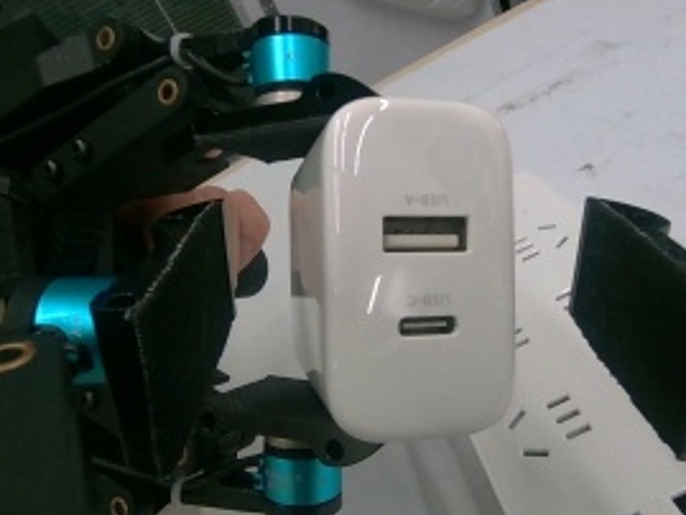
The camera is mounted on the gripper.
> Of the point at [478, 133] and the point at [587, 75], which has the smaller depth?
point at [478, 133]
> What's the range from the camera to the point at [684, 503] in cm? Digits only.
13.5
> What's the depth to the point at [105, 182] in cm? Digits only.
12.6
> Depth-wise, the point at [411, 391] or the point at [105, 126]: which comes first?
point at [411, 391]
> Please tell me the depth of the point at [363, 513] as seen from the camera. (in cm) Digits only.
20.5
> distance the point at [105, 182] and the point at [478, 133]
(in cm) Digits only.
8.6
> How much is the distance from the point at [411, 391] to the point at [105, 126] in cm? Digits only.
8.5
